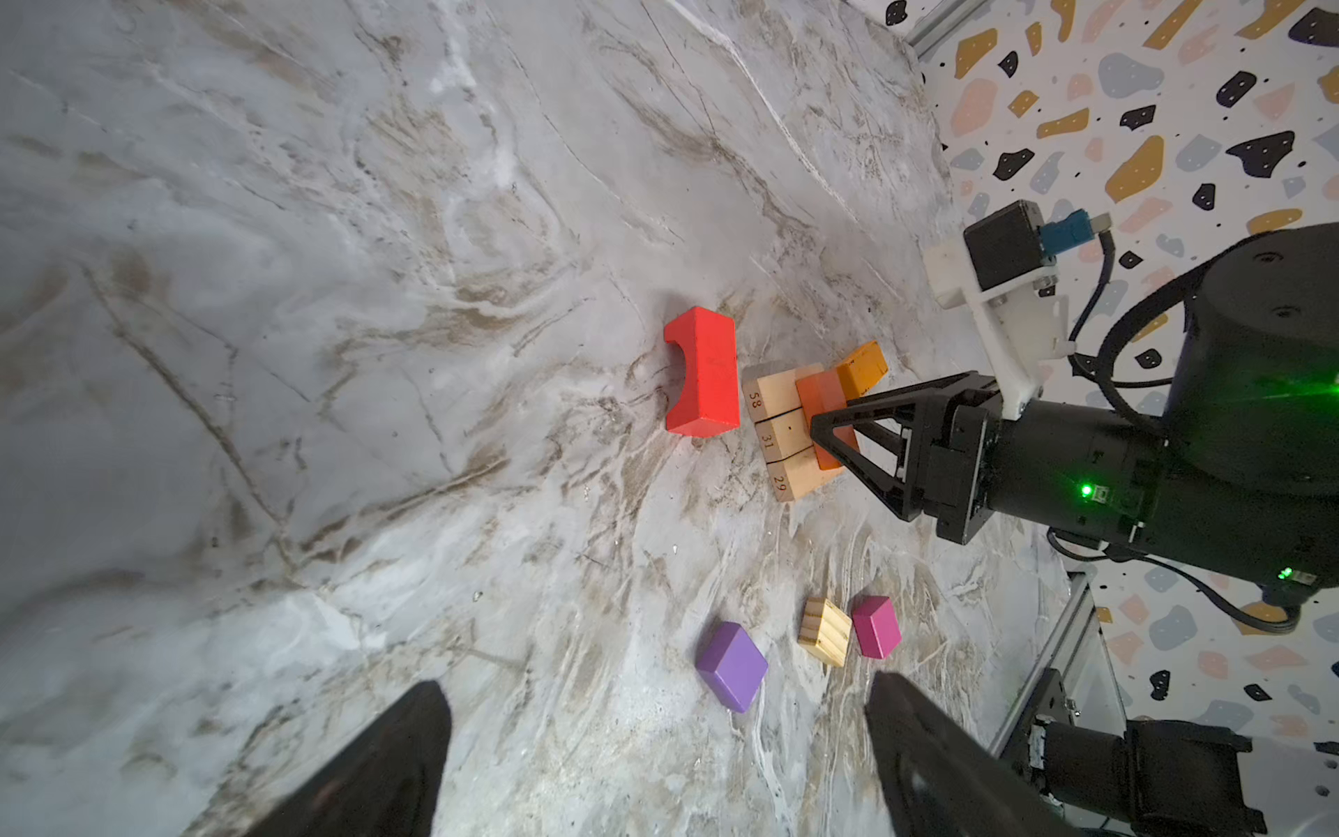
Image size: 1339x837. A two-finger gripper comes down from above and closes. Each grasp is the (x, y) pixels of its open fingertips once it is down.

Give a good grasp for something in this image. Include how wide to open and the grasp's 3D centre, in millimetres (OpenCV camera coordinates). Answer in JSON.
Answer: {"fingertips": [[644, 422], [734, 437]], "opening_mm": 65, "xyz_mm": [16, -4, 269]}

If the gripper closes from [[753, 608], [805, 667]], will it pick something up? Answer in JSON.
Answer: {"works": false, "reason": "slips"}

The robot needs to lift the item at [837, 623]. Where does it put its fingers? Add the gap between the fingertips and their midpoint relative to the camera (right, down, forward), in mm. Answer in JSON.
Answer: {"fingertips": [[804, 571], [834, 690]], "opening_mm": 73, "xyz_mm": [102, 116, 308]}

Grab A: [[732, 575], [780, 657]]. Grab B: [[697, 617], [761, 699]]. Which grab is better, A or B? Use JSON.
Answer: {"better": "B", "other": "misses"}

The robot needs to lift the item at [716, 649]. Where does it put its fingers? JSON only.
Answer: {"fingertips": [[692, 715], [757, 624]]}

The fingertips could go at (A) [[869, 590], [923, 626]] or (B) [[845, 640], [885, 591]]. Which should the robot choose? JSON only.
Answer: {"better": "B", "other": "slips"}

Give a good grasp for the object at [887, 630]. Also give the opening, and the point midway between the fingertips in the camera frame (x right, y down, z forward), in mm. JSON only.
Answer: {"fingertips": [[855, 570], [886, 681]], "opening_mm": 77, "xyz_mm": [150, 126, 341]}

